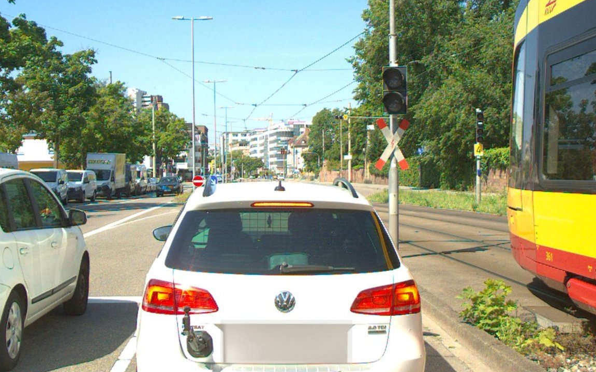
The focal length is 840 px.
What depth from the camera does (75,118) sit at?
176 feet

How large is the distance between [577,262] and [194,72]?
139ft

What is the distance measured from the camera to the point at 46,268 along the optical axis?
24.0 feet

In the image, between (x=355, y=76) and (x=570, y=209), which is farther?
(x=355, y=76)

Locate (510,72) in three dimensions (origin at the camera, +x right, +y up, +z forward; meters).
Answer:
(2.35, 1.20, 9.32)

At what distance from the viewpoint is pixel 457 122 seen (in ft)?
171

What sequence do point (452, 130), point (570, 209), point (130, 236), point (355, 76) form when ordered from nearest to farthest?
point (570, 209)
point (130, 236)
point (452, 130)
point (355, 76)

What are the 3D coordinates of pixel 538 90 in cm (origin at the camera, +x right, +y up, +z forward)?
(244, 93, 855)

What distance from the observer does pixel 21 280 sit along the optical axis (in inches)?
252

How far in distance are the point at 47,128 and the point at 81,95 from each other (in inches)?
119

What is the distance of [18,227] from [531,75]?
17.4ft

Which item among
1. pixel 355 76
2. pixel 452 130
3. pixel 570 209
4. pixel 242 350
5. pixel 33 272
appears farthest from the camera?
pixel 355 76

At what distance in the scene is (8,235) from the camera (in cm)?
638

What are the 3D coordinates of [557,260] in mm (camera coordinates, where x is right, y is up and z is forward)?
(2464, -670, 8059)

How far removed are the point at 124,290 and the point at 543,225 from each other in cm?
547

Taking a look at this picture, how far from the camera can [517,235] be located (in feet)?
30.9

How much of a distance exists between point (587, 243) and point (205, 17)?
42953mm

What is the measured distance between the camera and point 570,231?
7.66 meters

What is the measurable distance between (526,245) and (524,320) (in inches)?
49.0

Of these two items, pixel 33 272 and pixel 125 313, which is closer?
pixel 33 272

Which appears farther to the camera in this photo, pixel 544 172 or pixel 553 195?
pixel 544 172

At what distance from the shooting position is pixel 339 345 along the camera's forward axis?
4349mm

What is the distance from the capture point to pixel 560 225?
26.0 feet
